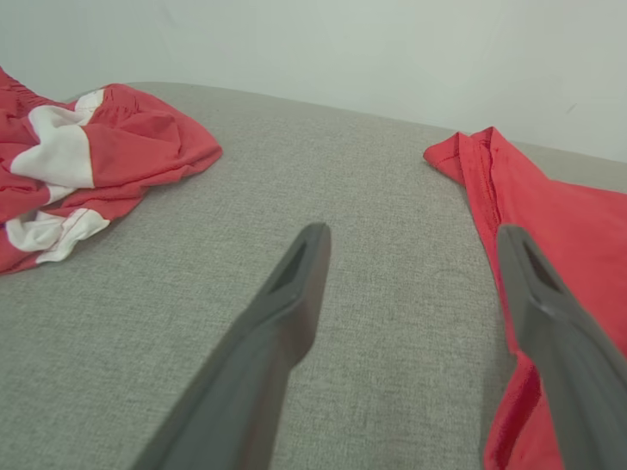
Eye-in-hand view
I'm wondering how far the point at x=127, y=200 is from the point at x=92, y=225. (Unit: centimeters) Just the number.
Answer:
3.6
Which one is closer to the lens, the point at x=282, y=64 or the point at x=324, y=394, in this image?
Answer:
point at x=324, y=394
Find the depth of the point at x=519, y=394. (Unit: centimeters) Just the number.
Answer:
16.3
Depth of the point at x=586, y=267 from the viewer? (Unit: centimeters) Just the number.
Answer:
24.1
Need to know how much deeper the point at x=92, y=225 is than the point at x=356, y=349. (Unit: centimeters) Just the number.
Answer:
4.7
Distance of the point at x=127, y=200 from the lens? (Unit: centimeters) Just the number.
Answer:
27.8
